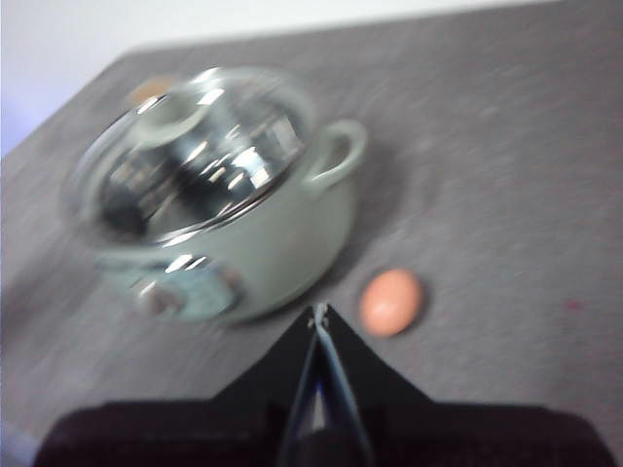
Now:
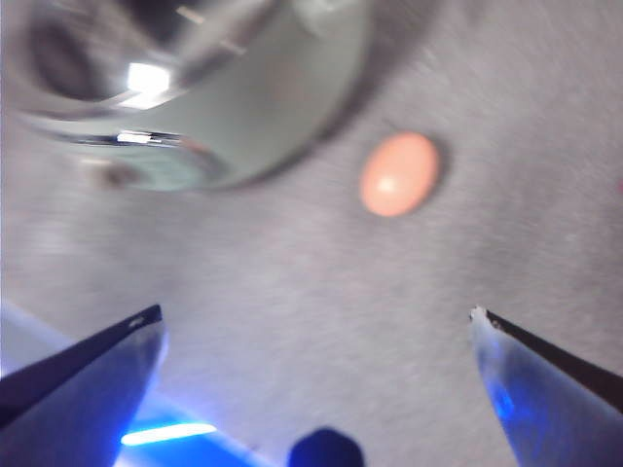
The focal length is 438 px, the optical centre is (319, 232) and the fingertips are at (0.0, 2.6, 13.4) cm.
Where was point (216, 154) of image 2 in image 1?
[245, 280]
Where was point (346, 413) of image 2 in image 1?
out of view
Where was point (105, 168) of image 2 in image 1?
[154, 292]
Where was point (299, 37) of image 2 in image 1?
[303, 201]
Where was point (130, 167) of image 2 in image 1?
[176, 291]
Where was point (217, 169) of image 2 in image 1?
[243, 298]
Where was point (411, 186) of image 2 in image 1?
[401, 312]
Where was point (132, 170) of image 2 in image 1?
[177, 294]
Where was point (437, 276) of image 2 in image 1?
[435, 387]
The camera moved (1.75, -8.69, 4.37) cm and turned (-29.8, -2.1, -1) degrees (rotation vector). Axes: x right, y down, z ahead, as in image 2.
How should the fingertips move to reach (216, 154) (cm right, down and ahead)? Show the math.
Match in image 1: (245, 280)
Lens distortion: small
With the camera's turn undone = (245, 280) rotated by (29.8, 2.1, 1) degrees = (257, 40)
Shift in y = 40 - 154 = -114 px
Pixels from centre = 40 - 232 = -192 px
Depth = (focal length * move down - pixels from centre * move ahead) / shift = (438 * (-8.69) - (-192) * 4.37) / (-114) = (-3806.22 - (-839.04)) / (-114) = -2967.18 / (-114) = 26.0 cm
Right of the camera = (x - centre x) * depth / focal length = (216 - 319) * 26.0 / 438 = -6.1 cm
Down from the camera = (y - centre y) * depth / focal length = (154 - 232) * 26.0 / 438 = -4.6 cm
Offset = (right, down, depth) - fingertips = (-6.1, -4.6, 26.0) - (0.0, 2.6, 13.4) = (-6.1, -7.2, 12.6) cm
Between the fingers? no
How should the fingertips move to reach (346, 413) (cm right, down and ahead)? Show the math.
Match in image 1: out of view, so can't triangulate
Depth: about 29.0 cm
Right of the camera = (x - centre x) * depth / focal length = (346 - 319) * 29.0 / 438 = 1.8 cm
Down from the camera = (y - centre y) * depth / focal length = (413 - 232) * 29.0 / 438 = 12.0 cm
Offset = (right, down, depth) - fingertips = (1.8, 12.0, 29.0) - (0.0, 2.6, 13.4) = (1.8, 9.4, 15.6) cm
Between the fingers? no
